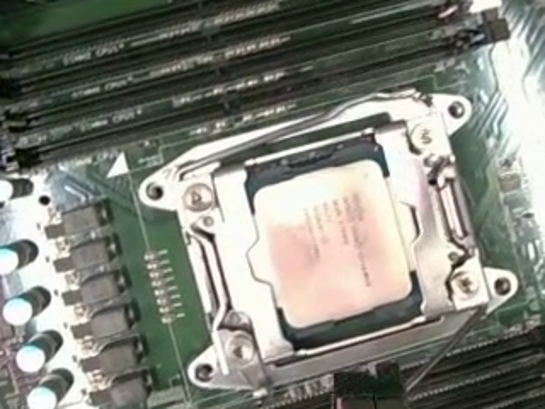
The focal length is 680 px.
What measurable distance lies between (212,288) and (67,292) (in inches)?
1.67

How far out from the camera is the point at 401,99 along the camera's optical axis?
0.657 ft

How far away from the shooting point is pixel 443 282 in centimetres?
20.1

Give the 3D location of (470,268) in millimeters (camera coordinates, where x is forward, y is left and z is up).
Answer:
(201, -60, -19)

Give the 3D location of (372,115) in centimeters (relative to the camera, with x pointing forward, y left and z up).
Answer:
(20.0, -3.0, 2.7)

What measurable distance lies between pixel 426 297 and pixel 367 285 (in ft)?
0.060

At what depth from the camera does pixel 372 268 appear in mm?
199

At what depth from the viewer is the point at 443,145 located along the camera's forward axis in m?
0.199

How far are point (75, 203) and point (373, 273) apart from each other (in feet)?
0.296

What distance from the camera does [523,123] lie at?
20.3 centimetres

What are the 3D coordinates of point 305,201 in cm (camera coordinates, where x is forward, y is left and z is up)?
(19.7, -1.0, 0.1)

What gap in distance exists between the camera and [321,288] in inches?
7.87

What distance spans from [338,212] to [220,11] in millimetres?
69

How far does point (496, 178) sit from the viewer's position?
0.204 m

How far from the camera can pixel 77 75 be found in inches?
7.94

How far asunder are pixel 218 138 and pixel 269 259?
3.9cm

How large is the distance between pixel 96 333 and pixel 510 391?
124mm

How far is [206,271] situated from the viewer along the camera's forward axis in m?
0.205
